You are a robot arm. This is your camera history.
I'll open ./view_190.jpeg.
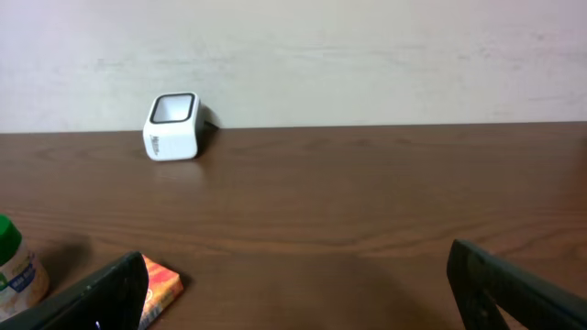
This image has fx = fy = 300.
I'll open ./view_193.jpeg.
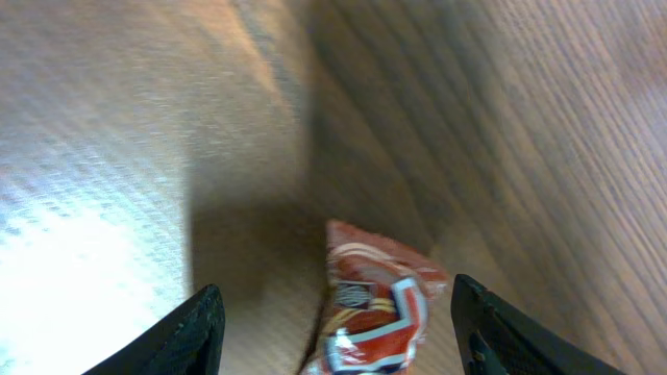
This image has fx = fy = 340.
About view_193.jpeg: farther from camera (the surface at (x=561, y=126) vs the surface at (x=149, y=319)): surface at (x=561, y=126)
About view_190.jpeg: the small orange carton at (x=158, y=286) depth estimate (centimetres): 26
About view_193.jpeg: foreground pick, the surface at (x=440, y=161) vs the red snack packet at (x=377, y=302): red snack packet at (x=377, y=302)
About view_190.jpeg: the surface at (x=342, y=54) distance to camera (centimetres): 53
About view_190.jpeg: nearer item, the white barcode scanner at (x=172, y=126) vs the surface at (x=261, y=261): surface at (x=261, y=261)
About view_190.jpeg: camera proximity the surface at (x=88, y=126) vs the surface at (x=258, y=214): surface at (x=258, y=214)
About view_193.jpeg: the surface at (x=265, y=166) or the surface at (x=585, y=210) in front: surface at (x=265, y=166)
